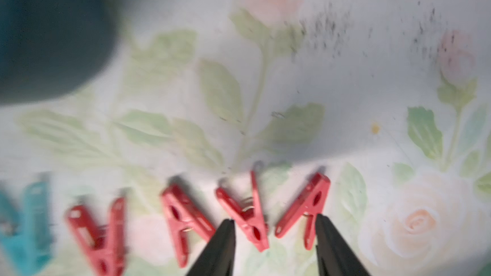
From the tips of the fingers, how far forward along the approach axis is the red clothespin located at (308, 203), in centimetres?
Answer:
approx. 4.3 cm
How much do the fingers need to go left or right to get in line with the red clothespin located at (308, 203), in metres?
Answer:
right by 0.029 m
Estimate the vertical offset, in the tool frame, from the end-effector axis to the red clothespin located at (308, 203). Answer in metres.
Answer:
down by 0.036 m
